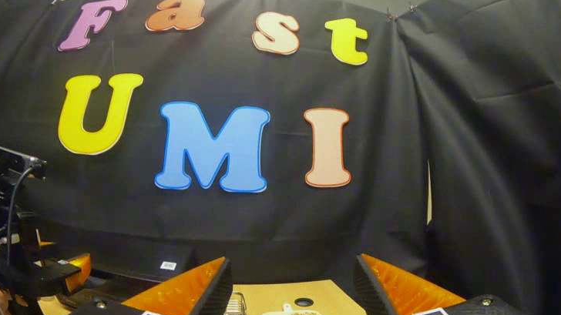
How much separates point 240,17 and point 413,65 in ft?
2.355

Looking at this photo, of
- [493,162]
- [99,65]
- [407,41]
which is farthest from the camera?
[407,41]

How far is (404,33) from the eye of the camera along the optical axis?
878 millimetres

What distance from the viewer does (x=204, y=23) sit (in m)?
0.760

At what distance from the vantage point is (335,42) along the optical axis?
0.857 metres

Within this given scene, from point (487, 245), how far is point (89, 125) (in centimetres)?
129.9

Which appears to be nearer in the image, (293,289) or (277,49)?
(293,289)

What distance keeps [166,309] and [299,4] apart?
1.147 m

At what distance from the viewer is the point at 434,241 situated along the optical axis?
0.693 m

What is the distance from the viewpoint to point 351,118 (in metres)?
0.815

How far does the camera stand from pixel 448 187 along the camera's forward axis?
65.7 cm

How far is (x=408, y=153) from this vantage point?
2.558 ft

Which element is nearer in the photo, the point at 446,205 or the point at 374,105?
the point at 446,205

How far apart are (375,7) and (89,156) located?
144.4cm

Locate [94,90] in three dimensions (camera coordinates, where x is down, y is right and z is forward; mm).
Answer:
(-259, -640, 640)

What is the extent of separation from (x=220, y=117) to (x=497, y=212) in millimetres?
895

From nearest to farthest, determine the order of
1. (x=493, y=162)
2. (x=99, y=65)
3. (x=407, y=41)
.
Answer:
(x=493, y=162)
(x=99, y=65)
(x=407, y=41)

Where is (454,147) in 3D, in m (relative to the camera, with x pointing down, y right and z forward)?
(-0.037, 0.558, 0.654)

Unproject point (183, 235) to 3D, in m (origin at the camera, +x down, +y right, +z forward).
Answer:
(0.261, -0.291, 0.662)

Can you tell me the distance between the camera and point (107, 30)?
0.672 meters

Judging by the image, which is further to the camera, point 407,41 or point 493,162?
point 407,41

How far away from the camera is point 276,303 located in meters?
0.565

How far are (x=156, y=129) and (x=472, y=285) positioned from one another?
1.132m
